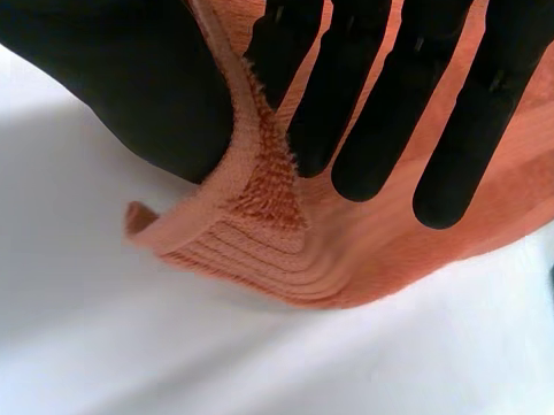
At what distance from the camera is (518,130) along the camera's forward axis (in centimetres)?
29.2

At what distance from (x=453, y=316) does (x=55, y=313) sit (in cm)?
19.9

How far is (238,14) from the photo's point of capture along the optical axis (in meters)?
0.219

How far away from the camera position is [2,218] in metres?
0.171

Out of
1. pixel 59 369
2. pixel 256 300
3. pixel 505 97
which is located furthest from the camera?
pixel 256 300

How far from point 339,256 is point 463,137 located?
11.0cm

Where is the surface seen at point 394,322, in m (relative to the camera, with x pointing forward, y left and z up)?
(0.233, -0.062, -0.060)

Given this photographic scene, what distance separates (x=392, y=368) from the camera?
22.8 cm

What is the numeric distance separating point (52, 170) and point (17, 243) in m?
0.030

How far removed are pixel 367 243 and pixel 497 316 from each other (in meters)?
0.104

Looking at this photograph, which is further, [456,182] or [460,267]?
[460,267]

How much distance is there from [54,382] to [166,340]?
0.042 metres

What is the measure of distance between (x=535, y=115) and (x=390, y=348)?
0.195 meters

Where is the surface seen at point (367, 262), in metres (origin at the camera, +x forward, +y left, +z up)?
(0.229, -0.046, -0.028)

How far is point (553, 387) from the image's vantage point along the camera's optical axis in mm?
274

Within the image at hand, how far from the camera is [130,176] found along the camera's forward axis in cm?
19.1

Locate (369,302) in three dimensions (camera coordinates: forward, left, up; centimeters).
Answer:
(22.8, -4.7, -4.9)

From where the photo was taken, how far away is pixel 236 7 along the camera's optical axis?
219 millimetres

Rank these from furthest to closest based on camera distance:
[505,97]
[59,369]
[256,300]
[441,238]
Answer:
[441,238] > [256,300] > [59,369] > [505,97]

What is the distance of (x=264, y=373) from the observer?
0.200m

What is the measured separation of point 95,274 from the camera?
0.180 metres

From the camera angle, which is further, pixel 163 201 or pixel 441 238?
pixel 441 238

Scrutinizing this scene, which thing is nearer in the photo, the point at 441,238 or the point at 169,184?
the point at 169,184
